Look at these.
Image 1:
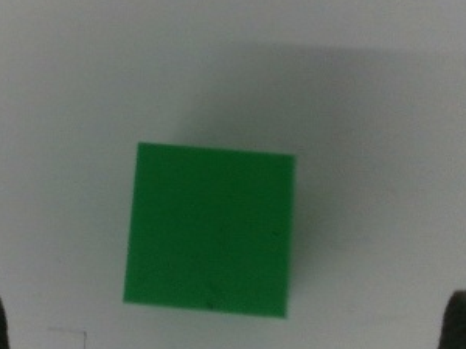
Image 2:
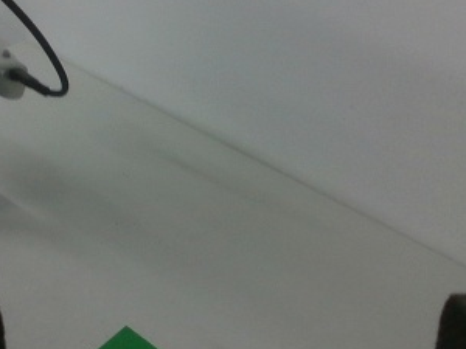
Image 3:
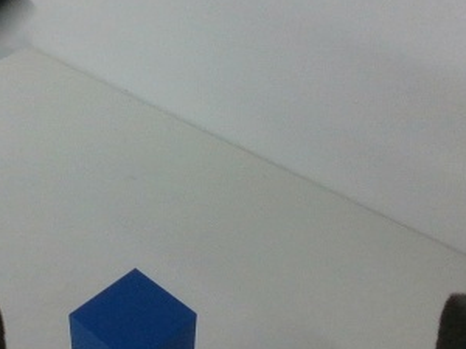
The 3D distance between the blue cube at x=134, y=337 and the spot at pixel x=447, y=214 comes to 363 millimetres.
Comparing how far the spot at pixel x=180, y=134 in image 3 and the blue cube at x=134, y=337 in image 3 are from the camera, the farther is the spot at pixel x=180, y=134 in image 3.
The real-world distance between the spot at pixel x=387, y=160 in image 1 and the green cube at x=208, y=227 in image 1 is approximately 82 millimetres.
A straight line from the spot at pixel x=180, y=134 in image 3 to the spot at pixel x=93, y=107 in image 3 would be 107 millimetres long.
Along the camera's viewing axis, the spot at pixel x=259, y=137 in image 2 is 723 millimetres out.
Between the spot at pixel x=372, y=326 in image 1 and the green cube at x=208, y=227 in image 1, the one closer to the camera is the green cube at x=208, y=227 in image 1.
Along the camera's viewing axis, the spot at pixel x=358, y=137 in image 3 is 651 millimetres out.
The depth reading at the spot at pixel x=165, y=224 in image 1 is 213 millimetres.
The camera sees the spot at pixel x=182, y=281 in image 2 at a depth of 593 millimetres.
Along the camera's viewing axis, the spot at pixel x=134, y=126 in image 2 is 750 millimetres out.
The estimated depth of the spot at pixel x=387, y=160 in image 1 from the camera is 261 millimetres.
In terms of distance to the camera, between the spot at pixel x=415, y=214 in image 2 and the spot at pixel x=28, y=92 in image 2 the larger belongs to the spot at pixel x=28, y=92 in image 2.
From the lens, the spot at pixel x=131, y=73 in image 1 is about 261 millimetres away.
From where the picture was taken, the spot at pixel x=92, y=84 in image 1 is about 261 millimetres away.
